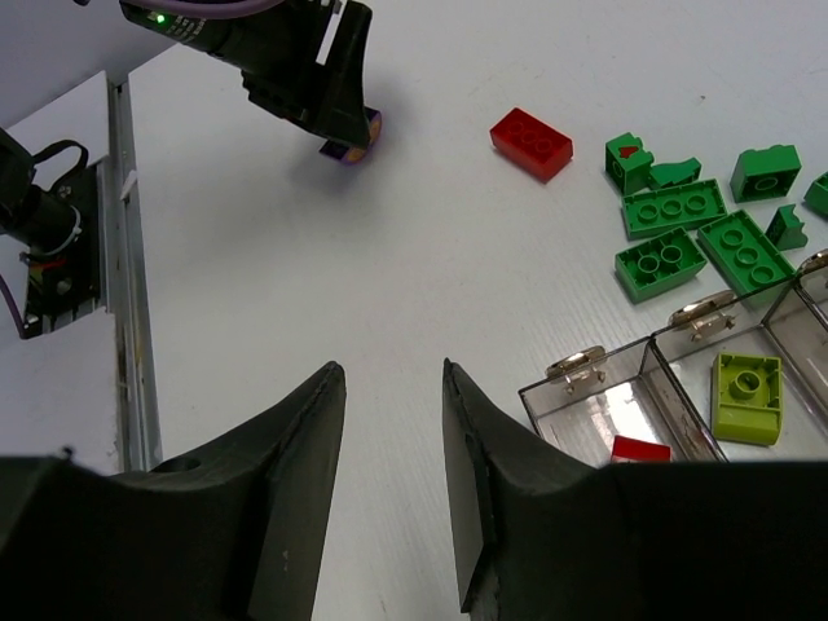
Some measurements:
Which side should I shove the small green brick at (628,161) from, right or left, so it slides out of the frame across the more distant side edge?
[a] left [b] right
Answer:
b
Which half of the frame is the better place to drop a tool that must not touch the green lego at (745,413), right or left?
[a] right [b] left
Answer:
b
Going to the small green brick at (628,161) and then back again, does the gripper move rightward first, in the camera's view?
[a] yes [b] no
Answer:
a
